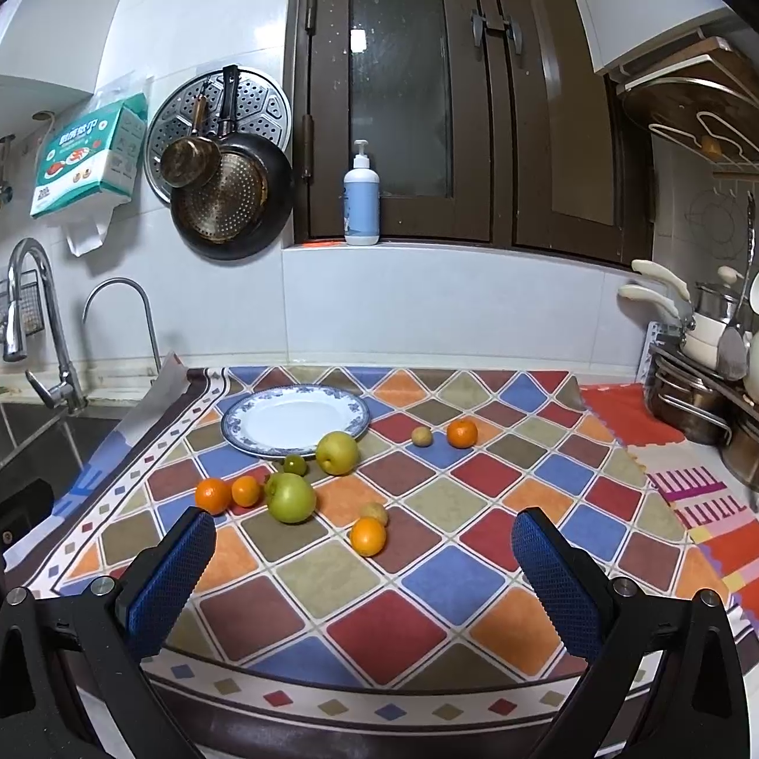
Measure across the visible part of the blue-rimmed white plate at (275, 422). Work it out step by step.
Physical size ≈ 21.6 cm
Edges: (221, 430), (368, 412)
Size in the image = √((368 - 221)² + (430 - 412)²) = 148 px
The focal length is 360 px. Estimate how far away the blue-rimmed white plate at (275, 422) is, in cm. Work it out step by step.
Distance from the camera = focal length · physical size / size in the image = 360 · 21.6 / 148 = 52.5 cm
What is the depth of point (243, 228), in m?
0.503
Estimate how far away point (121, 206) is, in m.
0.511
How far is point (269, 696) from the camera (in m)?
0.179
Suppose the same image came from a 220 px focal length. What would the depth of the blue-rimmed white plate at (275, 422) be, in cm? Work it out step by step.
Distance from the camera = focal length · physical size / size in the image = 220 · 21.6 / 148 = 32.1 cm
